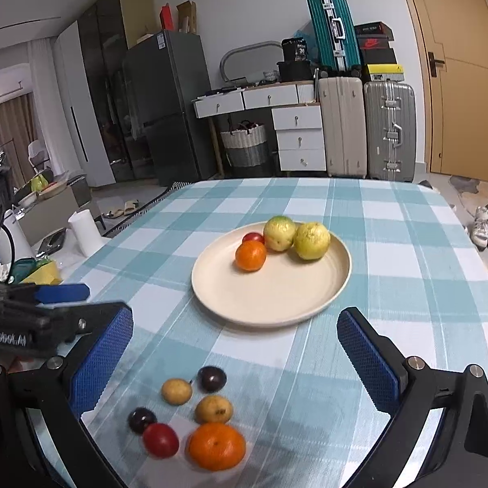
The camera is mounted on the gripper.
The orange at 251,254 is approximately 0.039 m in width.
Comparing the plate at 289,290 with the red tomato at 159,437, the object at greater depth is the plate.
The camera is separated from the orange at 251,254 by 0.311 m.
